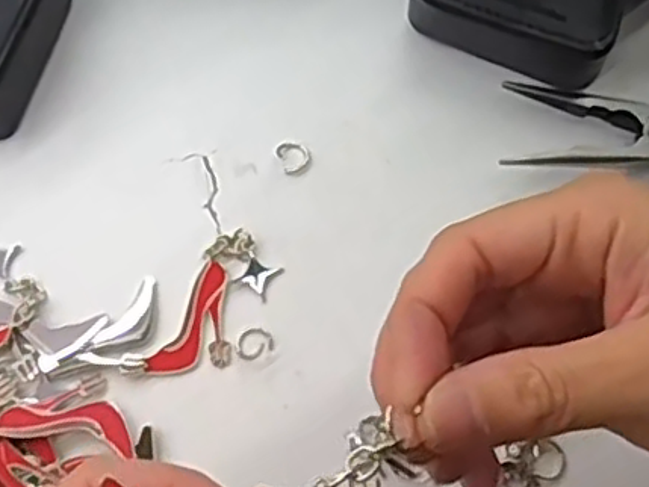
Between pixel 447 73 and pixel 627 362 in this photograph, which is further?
pixel 447 73

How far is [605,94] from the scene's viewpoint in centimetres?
32.0

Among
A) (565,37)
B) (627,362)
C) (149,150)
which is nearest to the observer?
(627,362)

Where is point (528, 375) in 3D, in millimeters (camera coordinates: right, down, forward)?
(44, 28, 187)

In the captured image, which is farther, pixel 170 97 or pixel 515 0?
pixel 170 97

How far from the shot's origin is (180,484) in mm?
200

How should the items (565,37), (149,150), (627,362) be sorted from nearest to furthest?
(627,362) < (565,37) < (149,150)

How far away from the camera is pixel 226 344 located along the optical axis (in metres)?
0.300

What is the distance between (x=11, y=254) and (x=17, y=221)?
0.013m

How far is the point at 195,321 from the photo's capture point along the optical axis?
0.992ft

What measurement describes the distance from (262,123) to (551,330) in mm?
146

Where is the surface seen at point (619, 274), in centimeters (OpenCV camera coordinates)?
(6.9, 0.7, 20.2)

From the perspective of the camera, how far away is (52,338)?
0.982ft

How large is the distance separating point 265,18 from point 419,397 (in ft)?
0.675

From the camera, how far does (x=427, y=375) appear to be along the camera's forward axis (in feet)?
0.616

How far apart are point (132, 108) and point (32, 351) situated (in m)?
0.100

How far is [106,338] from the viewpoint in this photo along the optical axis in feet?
0.981

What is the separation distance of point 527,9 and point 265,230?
124 millimetres

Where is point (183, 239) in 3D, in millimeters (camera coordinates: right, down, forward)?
(-52, -2, 312)

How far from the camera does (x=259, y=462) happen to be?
0.945 feet

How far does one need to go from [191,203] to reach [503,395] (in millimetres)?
165

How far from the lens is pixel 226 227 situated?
0.313 m

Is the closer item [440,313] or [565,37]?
[440,313]
